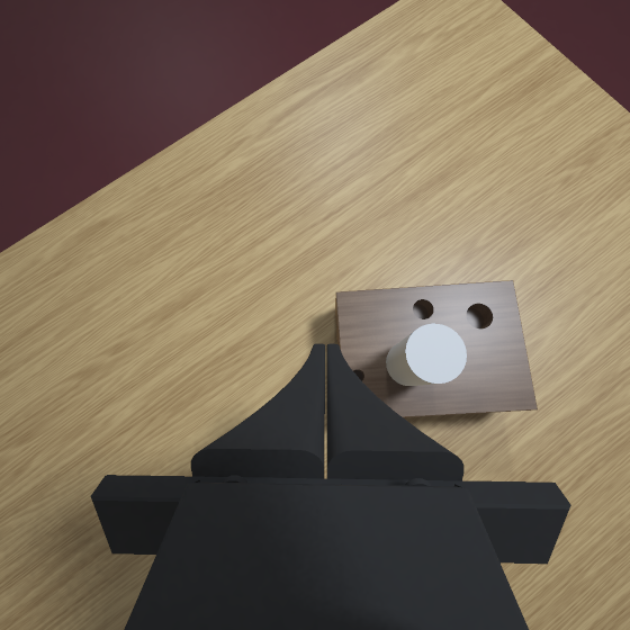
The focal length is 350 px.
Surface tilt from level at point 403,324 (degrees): 0
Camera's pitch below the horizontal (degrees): 77
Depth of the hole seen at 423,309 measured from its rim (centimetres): 1.3
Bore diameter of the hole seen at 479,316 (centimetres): 1.6
